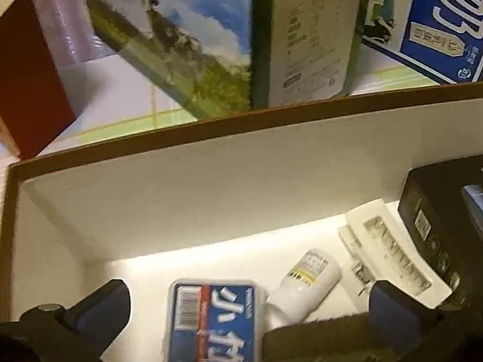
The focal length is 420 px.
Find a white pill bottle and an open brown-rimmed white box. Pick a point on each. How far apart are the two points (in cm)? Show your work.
White pill bottle: pixel (306, 283), depth ≈ 22.7 cm
Open brown-rimmed white box: pixel (261, 133), depth ≈ 19.2 cm
Gap across the image ≈ 8.2 cm
Depth gap = 22.7 − 19.2 = 3.5 cm
Distance = √(gap across the image² + depth gap²) = √(8.2² + 3.5²) = 8.9 cm
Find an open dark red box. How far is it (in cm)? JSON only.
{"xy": [7, 67], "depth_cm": 23.4}
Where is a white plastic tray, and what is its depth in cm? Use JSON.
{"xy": [394, 255], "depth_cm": 23.3}
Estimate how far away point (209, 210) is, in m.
0.229
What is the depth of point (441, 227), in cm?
22.5
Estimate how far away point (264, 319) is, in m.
0.219
